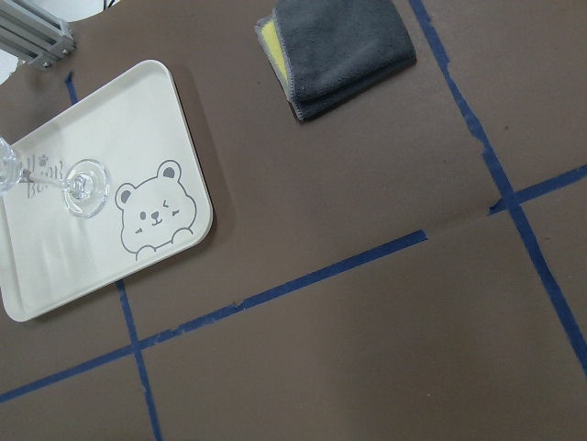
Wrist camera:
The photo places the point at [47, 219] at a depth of 52 centimeters.
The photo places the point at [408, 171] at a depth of 37 centimeters.
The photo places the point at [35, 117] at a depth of 55 centimeters.
